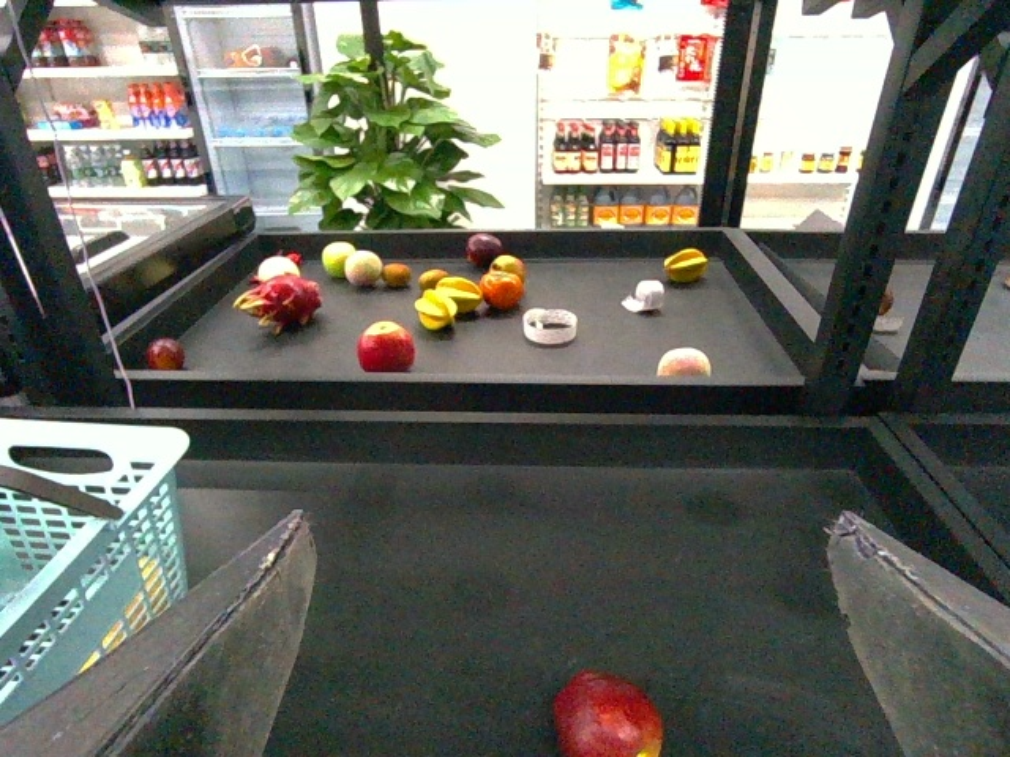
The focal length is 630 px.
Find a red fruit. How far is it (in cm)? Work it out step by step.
Pixel: (608, 718)
Opposite edges: (553, 713), (658, 713)
Span in pixels = 658 - 553 = 105 px
Physical span ≈ 8.3 cm
Depth = focal length × physical span / span in pixels = 630 × 8.3 / 105 = 49.8 cm
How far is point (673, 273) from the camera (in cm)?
133.5
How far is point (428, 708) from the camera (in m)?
0.539
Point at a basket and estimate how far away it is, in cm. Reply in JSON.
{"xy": [93, 538], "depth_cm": 47.2}
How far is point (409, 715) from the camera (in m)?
0.535
